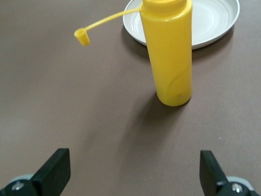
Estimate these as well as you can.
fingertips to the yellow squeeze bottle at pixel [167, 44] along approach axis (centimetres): 5.5
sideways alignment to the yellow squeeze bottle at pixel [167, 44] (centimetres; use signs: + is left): -2.6
